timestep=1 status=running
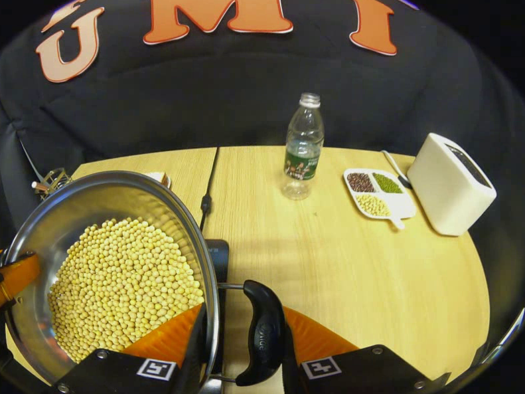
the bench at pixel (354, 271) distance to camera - 28.1 centimetres
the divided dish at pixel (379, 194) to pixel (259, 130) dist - 35.2 centimetres
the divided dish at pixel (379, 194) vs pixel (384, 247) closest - Pixel (384, 247)
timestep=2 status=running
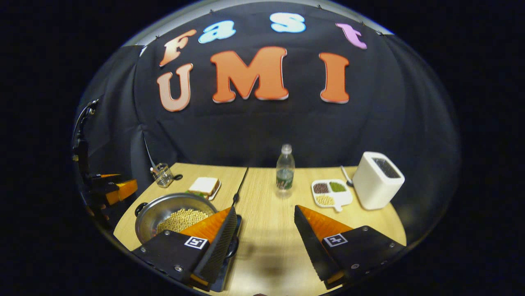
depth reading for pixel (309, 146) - 57.2 centimetres
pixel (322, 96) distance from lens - 41.8 centimetres
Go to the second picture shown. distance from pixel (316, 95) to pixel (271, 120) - 21.1 centimetres
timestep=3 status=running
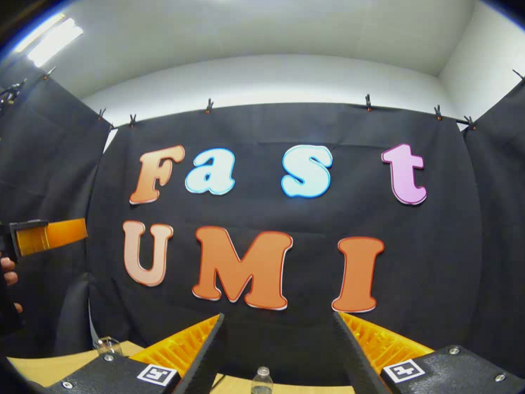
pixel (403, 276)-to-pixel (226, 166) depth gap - 20.7 centimetres
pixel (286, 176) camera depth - 69.0 centimetres
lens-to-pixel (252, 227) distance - 66.1 centimetres
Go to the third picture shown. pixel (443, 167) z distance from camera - 60.4 centimetres
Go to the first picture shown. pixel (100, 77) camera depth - 30.3 centimetres
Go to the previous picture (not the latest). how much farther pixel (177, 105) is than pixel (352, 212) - 17.6 centimetres
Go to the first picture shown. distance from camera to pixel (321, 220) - 35.4 centimetres
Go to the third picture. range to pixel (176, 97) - 158.9 centimetres
